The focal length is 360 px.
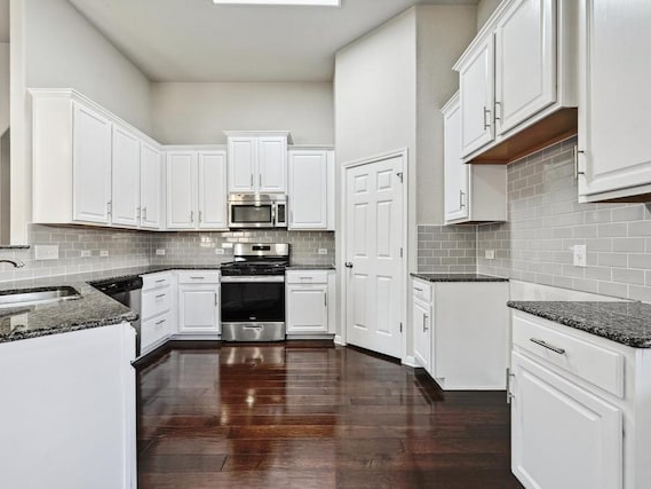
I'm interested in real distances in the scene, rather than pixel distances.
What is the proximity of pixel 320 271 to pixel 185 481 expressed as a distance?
272 cm

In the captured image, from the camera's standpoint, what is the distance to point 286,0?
333 cm

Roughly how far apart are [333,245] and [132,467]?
371 cm

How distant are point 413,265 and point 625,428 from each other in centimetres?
240

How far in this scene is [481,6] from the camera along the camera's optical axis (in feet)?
11.1

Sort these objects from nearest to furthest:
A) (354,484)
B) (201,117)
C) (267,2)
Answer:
(354,484), (267,2), (201,117)

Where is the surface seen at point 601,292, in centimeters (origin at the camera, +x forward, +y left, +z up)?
(185, -141, -25)

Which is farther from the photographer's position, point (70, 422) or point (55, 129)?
point (55, 129)

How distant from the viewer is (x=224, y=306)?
4.29 metres

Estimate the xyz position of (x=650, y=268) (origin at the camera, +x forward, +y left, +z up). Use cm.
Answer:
(156, -139, -10)

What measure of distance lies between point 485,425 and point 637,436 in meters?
1.43

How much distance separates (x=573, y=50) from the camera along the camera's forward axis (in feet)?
5.23

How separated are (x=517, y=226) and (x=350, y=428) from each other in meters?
1.89

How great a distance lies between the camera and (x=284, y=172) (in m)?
4.48

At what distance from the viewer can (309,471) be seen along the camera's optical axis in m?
1.86

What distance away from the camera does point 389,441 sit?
212 cm

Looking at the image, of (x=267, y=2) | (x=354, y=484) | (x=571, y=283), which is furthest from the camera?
(x=267, y=2)

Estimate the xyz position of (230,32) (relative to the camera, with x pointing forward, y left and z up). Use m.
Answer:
(3.82, 1.01, 2.25)

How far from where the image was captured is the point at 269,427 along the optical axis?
2.28 metres

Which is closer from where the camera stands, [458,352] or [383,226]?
[458,352]

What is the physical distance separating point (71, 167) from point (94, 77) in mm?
1406

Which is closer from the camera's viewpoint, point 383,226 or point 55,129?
point 55,129

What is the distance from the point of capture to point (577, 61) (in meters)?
1.58
